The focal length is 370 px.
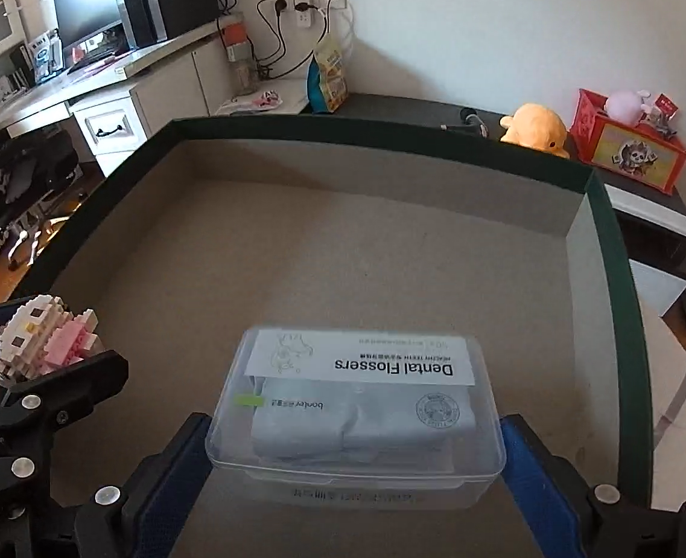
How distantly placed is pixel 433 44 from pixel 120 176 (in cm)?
105.8

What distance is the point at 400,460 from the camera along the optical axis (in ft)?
0.311

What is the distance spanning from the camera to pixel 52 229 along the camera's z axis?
145.0 cm

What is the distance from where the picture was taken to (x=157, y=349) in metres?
0.170

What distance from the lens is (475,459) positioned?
0.093m

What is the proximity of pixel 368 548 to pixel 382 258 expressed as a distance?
14.2cm

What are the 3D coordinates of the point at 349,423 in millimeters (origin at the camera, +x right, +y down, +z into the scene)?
(2, 41, 101)

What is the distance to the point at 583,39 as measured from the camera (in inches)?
28.98

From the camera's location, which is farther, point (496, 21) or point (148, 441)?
point (496, 21)

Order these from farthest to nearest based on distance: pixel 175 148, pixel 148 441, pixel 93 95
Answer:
pixel 93 95
pixel 175 148
pixel 148 441

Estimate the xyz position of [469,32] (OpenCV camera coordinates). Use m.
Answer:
(0.358, -0.732, 0.871)

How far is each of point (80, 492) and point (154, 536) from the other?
0.361 ft

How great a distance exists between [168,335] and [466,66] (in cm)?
113.1

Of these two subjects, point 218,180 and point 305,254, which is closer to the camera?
point 305,254

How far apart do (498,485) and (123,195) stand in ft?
0.844

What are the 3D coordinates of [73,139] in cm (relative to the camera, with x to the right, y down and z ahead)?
(-152.2, -83.6, 159.7)

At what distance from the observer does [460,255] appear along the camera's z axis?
19.8 cm

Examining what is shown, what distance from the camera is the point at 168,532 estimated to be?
0.217 feet

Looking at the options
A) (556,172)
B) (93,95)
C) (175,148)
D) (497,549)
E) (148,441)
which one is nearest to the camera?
(497,549)

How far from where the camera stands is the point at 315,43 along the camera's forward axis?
1.023 m

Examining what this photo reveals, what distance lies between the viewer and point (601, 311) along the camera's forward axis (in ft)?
0.434

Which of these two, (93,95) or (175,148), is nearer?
(175,148)

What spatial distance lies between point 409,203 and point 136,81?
2.931 feet
